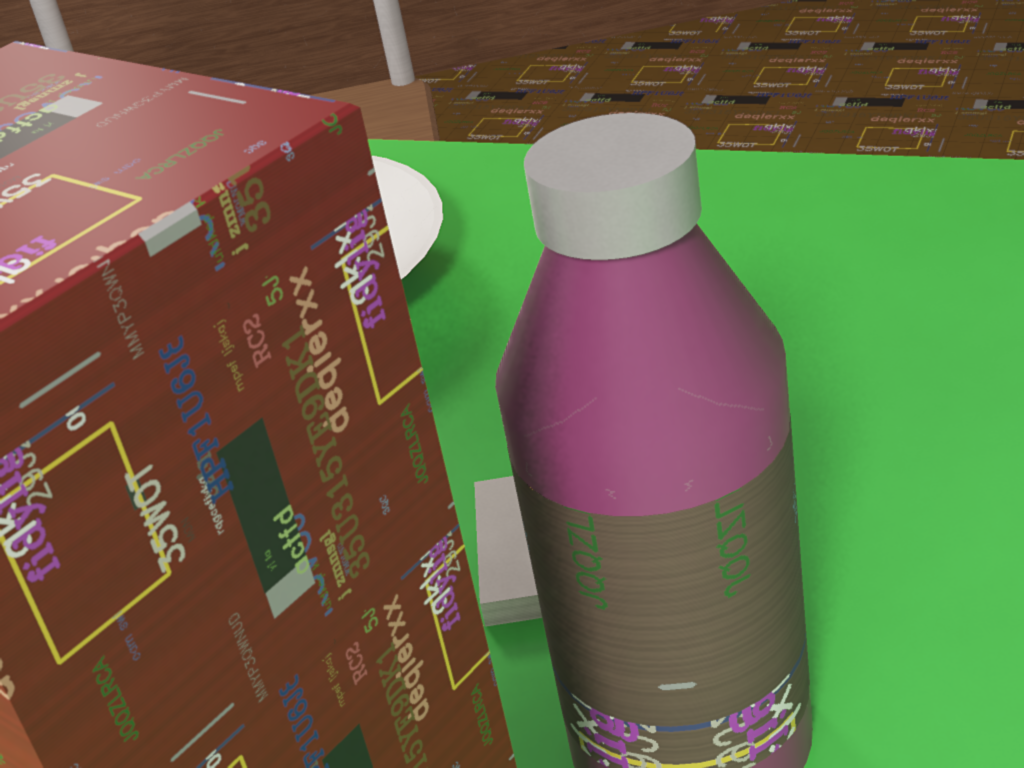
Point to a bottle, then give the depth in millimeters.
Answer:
(654, 465), 264 millimeters

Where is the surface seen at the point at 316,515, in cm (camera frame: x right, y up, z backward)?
(-2.5, -1.7, -19.1)

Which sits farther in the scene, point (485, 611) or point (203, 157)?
point (485, 611)

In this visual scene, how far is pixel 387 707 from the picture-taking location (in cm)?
21.3

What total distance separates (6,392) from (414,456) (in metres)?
0.066

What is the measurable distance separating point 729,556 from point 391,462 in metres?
0.100

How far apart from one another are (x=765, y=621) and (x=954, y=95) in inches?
95.60

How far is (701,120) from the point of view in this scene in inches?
103.73

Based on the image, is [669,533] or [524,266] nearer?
[669,533]

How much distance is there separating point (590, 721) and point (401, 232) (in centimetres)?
26.3

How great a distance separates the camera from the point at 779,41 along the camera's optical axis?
9.396 feet

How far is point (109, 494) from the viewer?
0.537ft

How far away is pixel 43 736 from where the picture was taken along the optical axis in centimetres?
16.5

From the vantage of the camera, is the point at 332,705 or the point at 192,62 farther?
the point at 192,62

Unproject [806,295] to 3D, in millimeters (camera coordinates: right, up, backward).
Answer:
(96, 29, -485)

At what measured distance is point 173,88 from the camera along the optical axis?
192 millimetres

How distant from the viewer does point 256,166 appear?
0.169 m

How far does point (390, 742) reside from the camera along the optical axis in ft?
0.708
